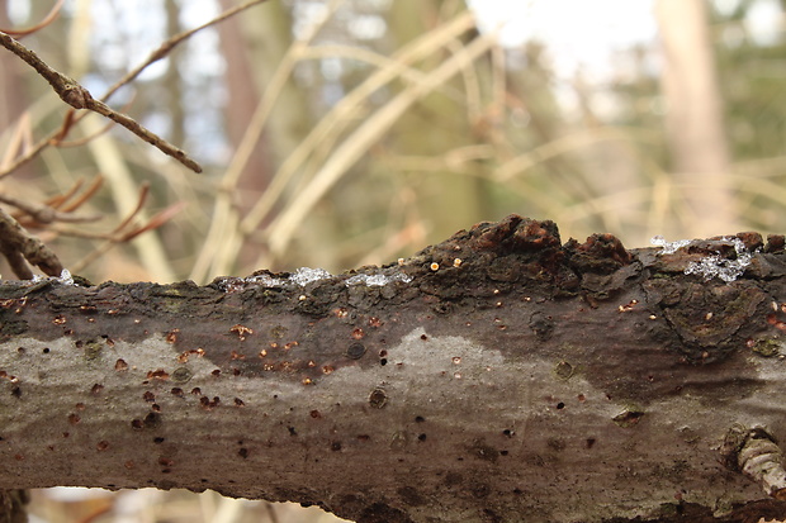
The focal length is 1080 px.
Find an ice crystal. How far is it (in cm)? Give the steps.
Position in the image: (723, 264)
Edge pixels: (686, 274), (752, 255)
Size in the image = sqrt((752 - 686)^2 + (274 - 255)^2) = 69 px
True size: about 1.6 cm
Distance = focal length * true size / size in the image = 1080 * 1.6 / 69 = 25.0 cm
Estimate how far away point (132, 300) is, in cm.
25.6
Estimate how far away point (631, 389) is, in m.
0.244
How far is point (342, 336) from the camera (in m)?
0.249
